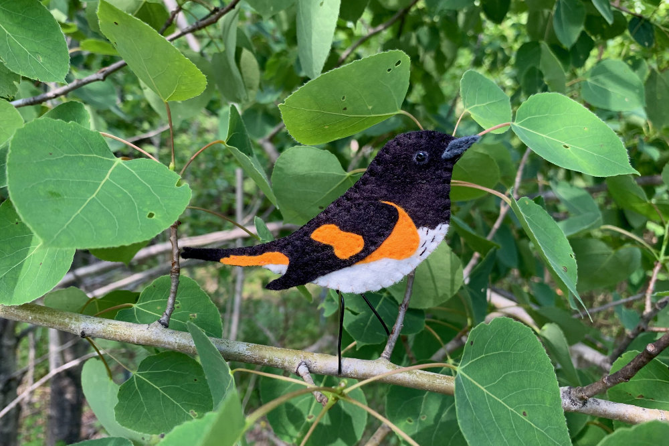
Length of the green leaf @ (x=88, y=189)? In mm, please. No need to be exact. 55 mm
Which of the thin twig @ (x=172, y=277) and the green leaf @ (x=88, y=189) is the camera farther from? the thin twig
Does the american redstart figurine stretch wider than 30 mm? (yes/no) yes
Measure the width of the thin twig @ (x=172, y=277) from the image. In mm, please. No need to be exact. 3 mm
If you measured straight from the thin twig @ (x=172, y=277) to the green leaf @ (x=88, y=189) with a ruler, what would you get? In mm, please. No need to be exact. 60 mm
